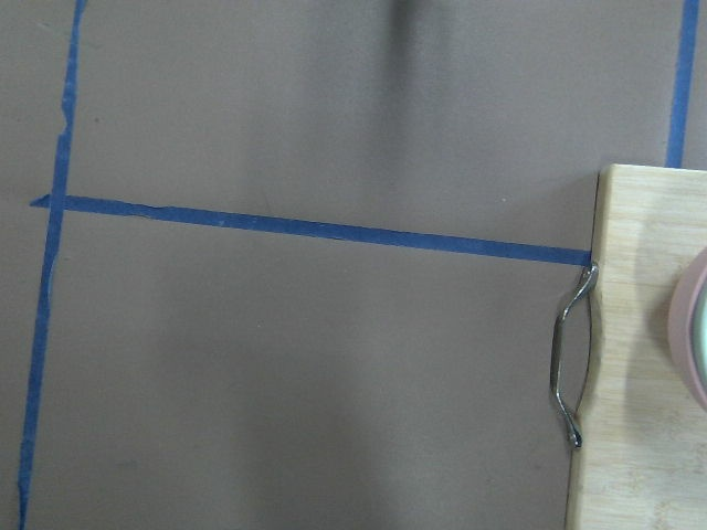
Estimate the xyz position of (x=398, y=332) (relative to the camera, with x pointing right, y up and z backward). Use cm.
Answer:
(2.9, -4.6, -33.7)

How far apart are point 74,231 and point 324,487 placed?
24.1 centimetres

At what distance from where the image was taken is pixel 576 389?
332 mm

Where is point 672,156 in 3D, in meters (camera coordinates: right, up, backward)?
(0.206, 0.070, -0.330)

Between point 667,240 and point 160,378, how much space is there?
0.34 meters

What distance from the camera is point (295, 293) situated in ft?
1.11

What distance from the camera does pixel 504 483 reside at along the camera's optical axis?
334 millimetres

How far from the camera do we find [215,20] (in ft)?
1.12

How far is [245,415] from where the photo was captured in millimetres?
341

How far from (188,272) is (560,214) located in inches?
9.80

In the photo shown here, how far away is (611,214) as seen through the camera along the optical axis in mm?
317

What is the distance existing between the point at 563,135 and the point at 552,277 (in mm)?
93

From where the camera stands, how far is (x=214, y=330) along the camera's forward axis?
1.122 ft

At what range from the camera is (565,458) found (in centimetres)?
33.2

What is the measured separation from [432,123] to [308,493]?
0.26 metres

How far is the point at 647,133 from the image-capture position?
0.33 m

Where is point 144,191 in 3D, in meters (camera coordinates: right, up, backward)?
(-0.142, 0.048, -0.344)

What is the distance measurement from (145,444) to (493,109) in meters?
0.32
